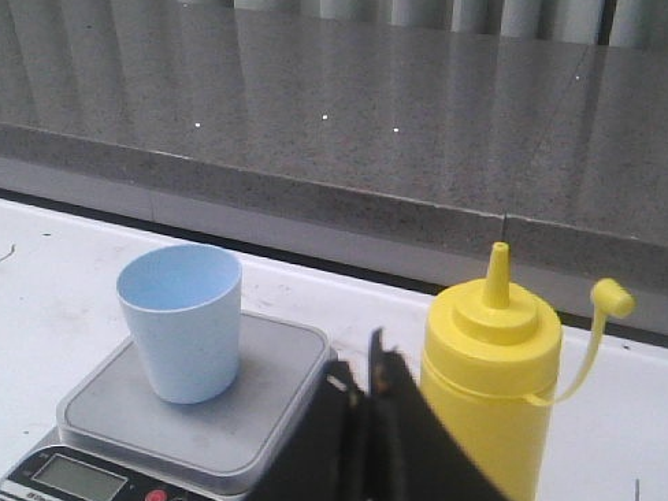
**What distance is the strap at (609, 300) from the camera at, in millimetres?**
224mm

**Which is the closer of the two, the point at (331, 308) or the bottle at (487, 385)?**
the bottle at (487, 385)

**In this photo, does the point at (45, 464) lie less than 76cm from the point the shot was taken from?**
yes

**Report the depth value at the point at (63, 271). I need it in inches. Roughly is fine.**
25in

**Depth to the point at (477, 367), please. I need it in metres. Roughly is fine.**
0.29m

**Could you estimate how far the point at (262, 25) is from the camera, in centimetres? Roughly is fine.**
113cm

